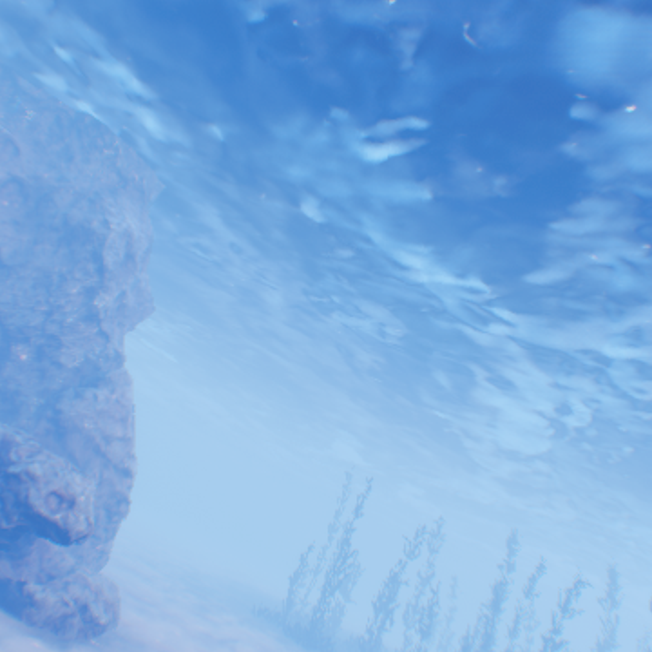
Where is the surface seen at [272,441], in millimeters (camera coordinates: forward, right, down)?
(67026, -6168, 13344)

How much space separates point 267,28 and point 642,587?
196 ft

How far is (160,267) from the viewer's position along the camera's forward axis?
29.1 metres

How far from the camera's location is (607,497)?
1284 inches

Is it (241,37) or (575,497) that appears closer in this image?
(241,37)

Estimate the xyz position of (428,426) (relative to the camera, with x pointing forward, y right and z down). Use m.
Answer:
(34.86, 6.18, 6.07)

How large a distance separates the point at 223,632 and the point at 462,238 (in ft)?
48.7

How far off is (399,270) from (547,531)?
3803 centimetres

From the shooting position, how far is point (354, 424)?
42535 millimetres

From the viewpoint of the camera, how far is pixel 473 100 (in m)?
12.0

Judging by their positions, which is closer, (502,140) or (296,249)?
(502,140)

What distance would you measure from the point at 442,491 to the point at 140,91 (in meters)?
44.1

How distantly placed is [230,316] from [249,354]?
597cm

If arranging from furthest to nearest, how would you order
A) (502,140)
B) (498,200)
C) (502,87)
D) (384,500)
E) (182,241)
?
1. (384,500)
2. (182,241)
3. (498,200)
4. (502,140)
5. (502,87)

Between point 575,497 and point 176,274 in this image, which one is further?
point 575,497

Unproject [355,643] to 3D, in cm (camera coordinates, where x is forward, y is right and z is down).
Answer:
(2838, 148, 1568)

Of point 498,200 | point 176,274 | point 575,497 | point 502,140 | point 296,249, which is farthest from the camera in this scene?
point 575,497

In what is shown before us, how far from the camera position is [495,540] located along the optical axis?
64879mm

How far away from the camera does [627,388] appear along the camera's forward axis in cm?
2025

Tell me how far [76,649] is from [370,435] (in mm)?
33310

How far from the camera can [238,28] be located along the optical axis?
12.9 metres

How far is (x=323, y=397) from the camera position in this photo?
39098 millimetres

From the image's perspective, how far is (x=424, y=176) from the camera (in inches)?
579
